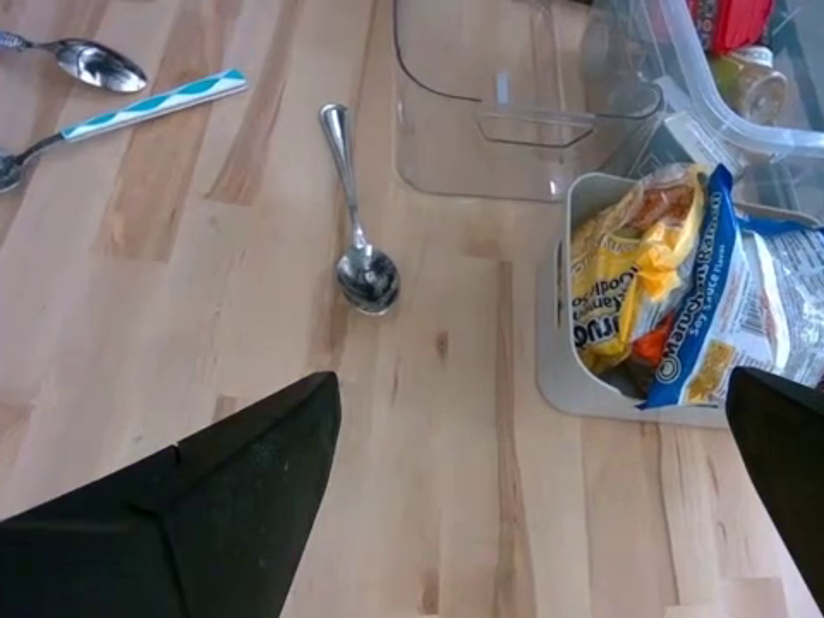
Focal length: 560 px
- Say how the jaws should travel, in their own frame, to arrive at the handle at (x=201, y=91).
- left: 8.4 inches, up: 2.3 inches, forward: 12.4 inches
